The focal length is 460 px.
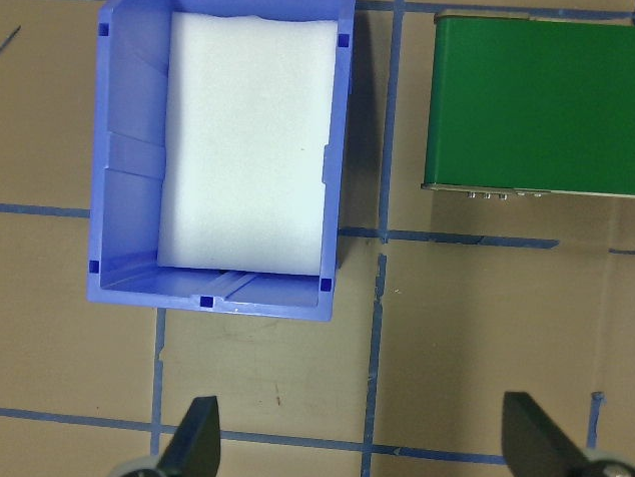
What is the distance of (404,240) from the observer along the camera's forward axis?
0.494 metres

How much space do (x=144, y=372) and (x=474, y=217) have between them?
0.403 m

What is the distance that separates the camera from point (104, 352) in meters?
0.530

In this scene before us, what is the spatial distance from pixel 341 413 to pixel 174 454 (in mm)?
427

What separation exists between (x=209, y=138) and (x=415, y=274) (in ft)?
0.842

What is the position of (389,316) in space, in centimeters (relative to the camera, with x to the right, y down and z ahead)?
(7.7, 8.4, 50.0)

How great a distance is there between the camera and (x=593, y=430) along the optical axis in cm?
48.9

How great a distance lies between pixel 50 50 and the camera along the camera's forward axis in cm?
51.5

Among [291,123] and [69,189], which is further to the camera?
[69,189]

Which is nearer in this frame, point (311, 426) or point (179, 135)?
point (179, 135)

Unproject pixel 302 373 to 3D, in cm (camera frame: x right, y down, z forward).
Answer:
(-1.6, 14.9, 51.2)

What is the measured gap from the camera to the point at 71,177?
1.712 feet

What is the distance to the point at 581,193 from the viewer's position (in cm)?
41.1

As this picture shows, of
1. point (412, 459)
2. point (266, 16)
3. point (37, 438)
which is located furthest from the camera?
point (37, 438)

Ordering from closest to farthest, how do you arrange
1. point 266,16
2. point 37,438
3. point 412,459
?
point 266,16 < point 412,459 < point 37,438

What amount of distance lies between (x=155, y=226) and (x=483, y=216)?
0.339 meters

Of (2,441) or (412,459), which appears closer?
(412,459)

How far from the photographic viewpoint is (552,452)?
4.28 inches

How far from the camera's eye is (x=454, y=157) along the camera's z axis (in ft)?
1.364

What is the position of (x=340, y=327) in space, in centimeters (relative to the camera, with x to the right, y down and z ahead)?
(2.5, 9.7, 50.5)

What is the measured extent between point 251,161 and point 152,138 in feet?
0.318

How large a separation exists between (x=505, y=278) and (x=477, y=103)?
0.187 meters

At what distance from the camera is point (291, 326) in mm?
510
